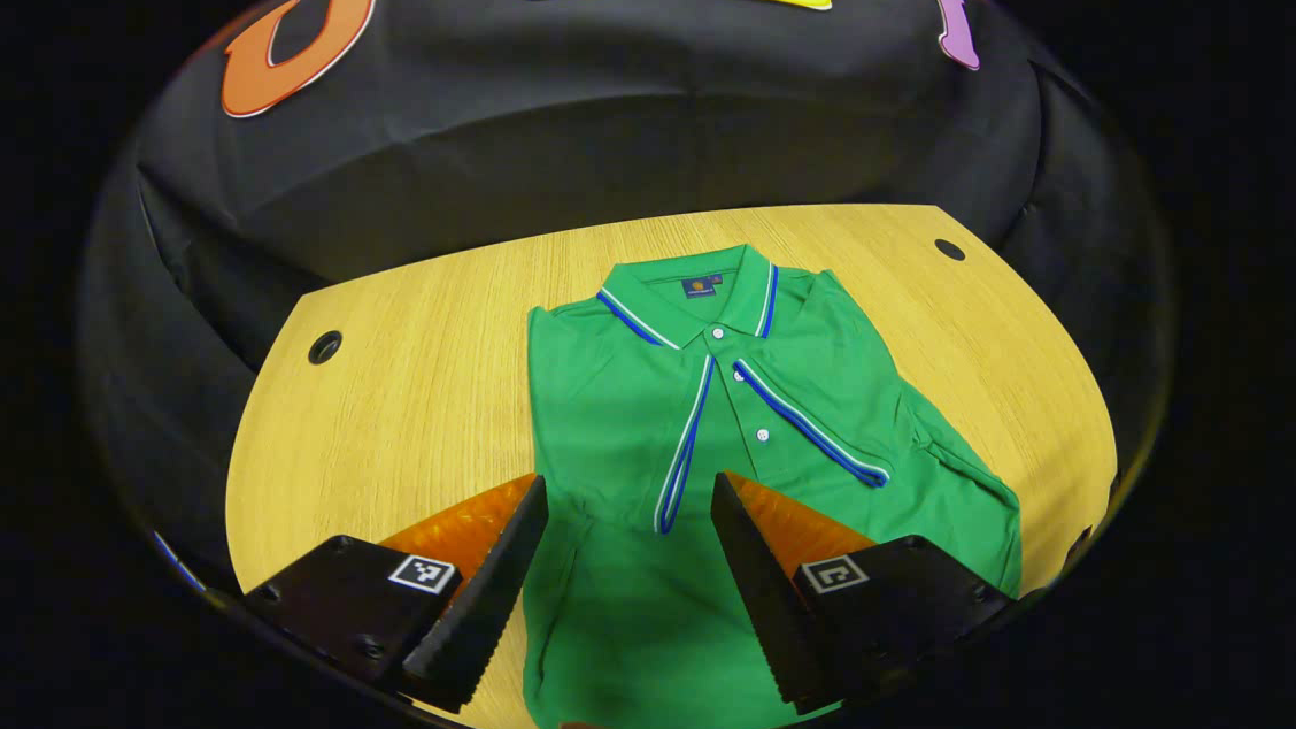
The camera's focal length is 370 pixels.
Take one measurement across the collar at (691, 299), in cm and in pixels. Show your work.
Real size ≈ 15.1 cm
Endpoints: (612, 311), (776, 287)
Size in pixels = √((776 − 612)² + (311 − 287)²) = 166 px
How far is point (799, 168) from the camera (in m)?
0.393
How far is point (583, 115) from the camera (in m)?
0.309
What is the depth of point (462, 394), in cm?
27.5
